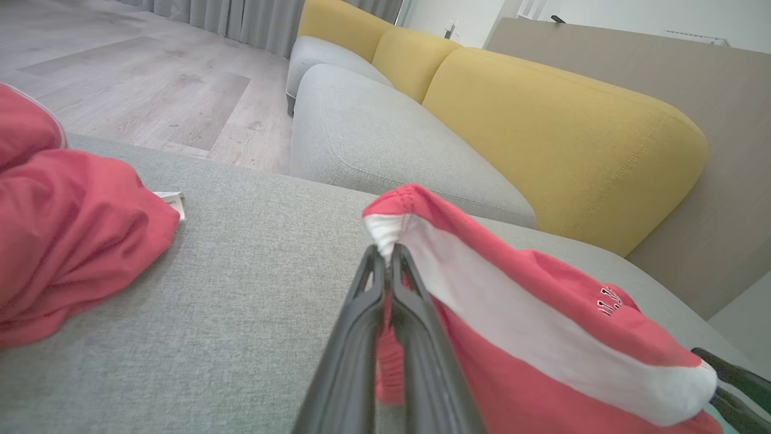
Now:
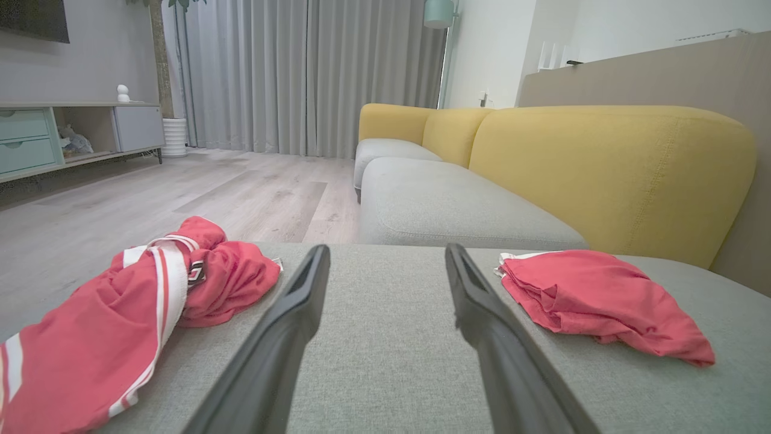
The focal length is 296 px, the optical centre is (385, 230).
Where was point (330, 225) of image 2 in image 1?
[250, 134]
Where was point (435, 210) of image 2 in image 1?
[399, 149]
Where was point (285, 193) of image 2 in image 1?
[193, 79]
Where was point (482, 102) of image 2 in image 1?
[447, 33]
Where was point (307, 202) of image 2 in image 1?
[223, 98]
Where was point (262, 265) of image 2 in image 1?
[139, 216]
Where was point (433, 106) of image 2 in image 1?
[391, 20]
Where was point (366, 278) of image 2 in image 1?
[332, 248]
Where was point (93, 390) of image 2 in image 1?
out of view
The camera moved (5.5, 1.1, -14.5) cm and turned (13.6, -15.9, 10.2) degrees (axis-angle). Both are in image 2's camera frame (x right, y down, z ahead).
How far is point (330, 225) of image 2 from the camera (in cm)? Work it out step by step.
In image 1: (250, 134)
Lens distortion: small
Corrected for the turn = (250, 134) rotated by (-13.6, 15.9, -10.2) degrees = (336, 227)
Parallax in x = 336 - 330 = 6 px, too small to triangulate
Estimated depth ≈ 156.0 cm
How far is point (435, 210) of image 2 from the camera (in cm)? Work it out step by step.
In image 1: (399, 149)
Lens distortion: small
Corrected for the turn = (399, 149) rotated by (-13.6, 15.9, -10.2) degrees = (474, 211)
Parallax in x = 474 - 435 = 39 px
Pixels from centre = 474 - 385 = 89 px
Depth = (focal length × move right - pixels from centre × move ahead) / parallax = (296 × 5.5 - 89 × (-14.5)) / 39 = (1628 - (-1290.5)) / 39 = 2918.5 / 39 = 74.8 cm
